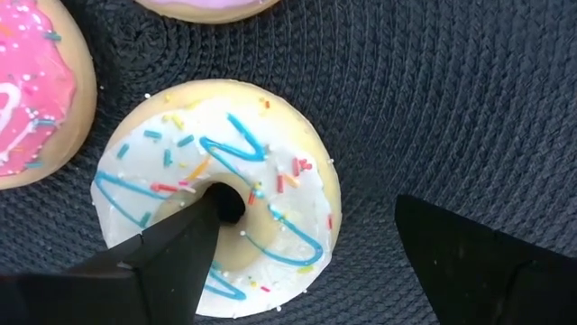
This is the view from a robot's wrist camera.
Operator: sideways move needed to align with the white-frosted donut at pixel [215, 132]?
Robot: left by 29mm
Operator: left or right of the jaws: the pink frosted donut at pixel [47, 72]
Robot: left
